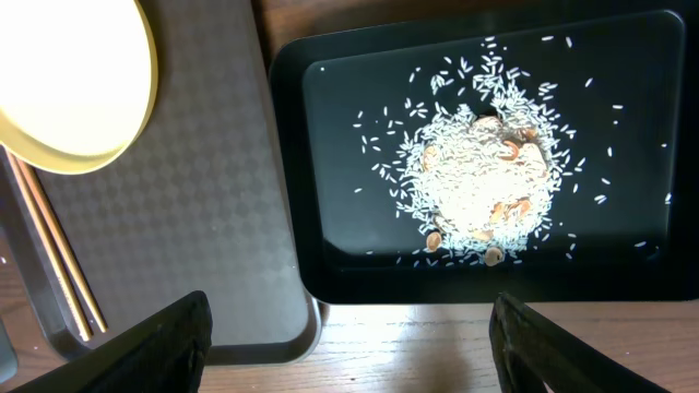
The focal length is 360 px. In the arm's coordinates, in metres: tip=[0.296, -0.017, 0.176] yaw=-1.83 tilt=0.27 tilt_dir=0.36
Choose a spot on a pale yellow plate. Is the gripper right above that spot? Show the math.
Pale yellow plate: pixel (79, 61)
Going straight down, the gripper lands at: (387, 191)
Gap right in the picture: about -0.251 m
Gap up in the picture: about 0.101 m
Picture right, in the arm's axes = (cos(yaw), sin(yaw)) = (cos(-1.83), sin(-1.83)) = (-0.256, -0.967)
Picture up, in the arm's axes = (-sin(yaw), cos(yaw)) = (0.967, -0.256)
Move = gap right * picture right + gap up * picture up = -0.251 * (-0.256, -0.967) + 0.101 * (0.967, -0.256) = (0.162, 0.217) m
New position = tip + move = (0.296, -0.017) + (0.162, 0.217) = (0.458, 0.200) m
Length of the move = sqrt(0.162^2 + 0.217^2) = 0.271 m
Lined up (within 0.02 m)? 0.271 >= 0.02, so no
